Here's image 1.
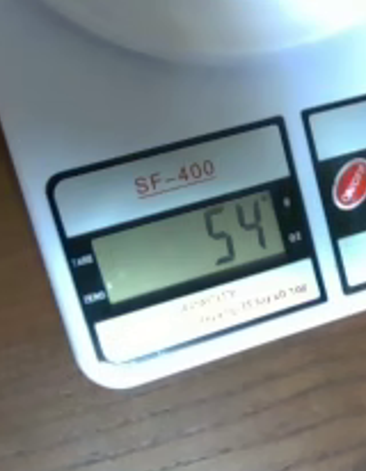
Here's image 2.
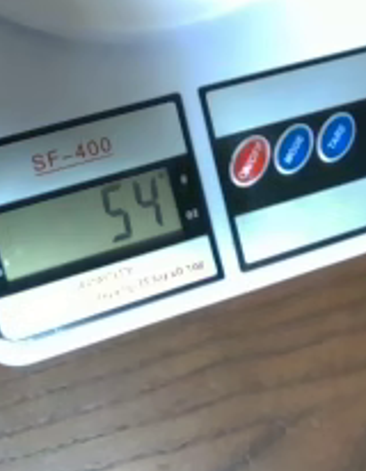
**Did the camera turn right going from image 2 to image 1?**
no

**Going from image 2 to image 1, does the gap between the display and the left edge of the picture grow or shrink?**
grow

